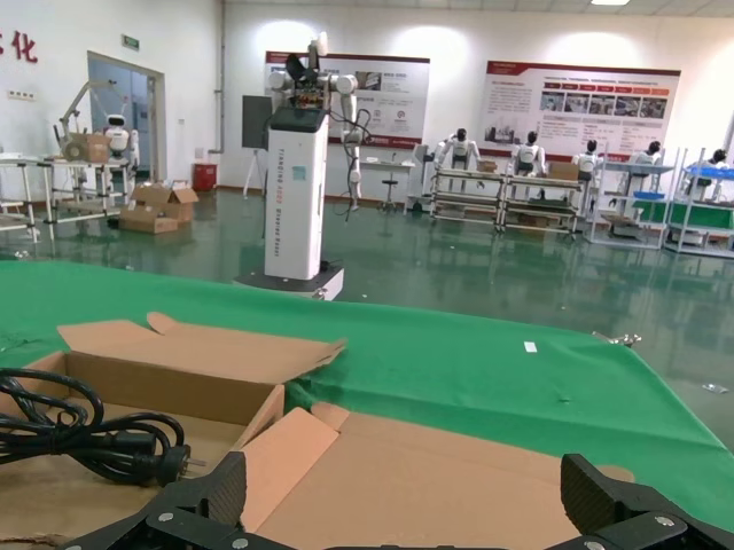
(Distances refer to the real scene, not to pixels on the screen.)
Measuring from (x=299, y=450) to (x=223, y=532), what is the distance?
0.298m

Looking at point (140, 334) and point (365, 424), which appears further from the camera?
point (140, 334)

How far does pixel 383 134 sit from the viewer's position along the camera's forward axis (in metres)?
6.401

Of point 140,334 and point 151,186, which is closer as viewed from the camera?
point 140,334

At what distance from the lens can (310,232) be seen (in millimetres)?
2561

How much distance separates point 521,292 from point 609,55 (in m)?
4.117

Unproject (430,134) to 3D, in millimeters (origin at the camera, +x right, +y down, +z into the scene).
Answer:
(862, -2021, 6330)

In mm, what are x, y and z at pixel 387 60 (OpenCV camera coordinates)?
(241, -2988, 6132)

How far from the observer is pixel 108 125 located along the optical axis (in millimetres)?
5186

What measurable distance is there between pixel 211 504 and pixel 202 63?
7.485 metres

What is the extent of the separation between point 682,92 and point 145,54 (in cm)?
686.3

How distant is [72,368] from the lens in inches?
18.86

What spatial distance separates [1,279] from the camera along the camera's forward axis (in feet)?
2.682

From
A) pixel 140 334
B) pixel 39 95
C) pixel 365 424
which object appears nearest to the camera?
pixel 365 424

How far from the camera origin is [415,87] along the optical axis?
6.168 meters

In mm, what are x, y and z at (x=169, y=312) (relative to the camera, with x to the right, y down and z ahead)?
(-334, 58, 747)

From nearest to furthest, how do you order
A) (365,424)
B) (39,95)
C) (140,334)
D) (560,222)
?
(365,424) → (140,334) → (39,95) → (560,222)

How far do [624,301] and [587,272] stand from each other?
822 mm

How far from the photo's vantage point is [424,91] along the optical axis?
6.165m

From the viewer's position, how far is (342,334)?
27.52 inches

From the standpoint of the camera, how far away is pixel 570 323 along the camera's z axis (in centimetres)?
305.4

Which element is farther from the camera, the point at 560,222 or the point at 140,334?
the point at 560,222

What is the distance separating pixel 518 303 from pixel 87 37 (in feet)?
17.813
